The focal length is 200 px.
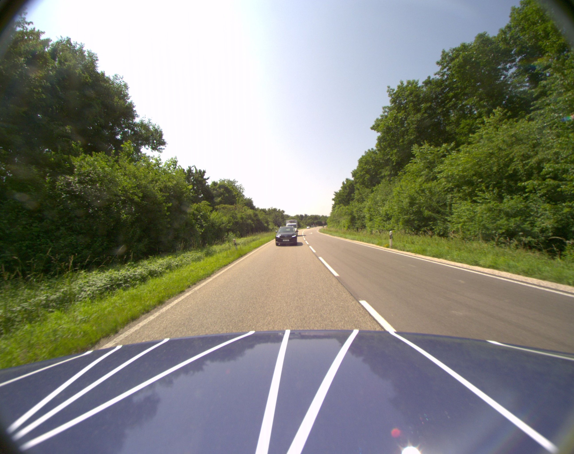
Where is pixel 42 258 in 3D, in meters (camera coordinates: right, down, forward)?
(-7.63, 0.91, 6.26)

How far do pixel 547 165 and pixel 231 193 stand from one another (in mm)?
47704

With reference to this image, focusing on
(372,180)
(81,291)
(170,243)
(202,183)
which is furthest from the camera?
(372,180)

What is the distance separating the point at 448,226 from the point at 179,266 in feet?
54.1

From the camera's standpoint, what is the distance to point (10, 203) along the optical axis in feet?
20.3

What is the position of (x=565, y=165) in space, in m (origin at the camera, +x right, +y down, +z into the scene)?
(12.72, -2.91, 9.24)

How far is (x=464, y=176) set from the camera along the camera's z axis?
12.0m

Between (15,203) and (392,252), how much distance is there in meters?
16.0

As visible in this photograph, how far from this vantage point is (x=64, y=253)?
6.95 m

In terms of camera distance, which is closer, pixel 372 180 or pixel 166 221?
pixel 166 221

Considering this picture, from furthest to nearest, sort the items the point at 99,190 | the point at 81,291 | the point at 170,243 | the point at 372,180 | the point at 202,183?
the point at 372,180
the point at 202,183
the point at 170,243
the point at 99,190
the point at 81,291

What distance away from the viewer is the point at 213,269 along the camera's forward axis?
827 cm

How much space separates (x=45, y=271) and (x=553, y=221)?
18.0m

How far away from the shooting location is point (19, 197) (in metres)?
6.66

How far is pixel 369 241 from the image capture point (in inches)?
680

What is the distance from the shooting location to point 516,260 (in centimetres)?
710

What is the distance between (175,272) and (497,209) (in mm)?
14851

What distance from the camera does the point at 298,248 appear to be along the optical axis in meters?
15.9

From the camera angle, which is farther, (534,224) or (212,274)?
(534,224)

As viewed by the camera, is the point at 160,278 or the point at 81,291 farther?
the point at 160,278

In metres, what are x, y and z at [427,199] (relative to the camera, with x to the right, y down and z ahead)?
(11.28, -2.36, 16.26)

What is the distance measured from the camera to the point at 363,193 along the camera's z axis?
125ft

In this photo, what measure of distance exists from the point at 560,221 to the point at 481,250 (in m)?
2.91
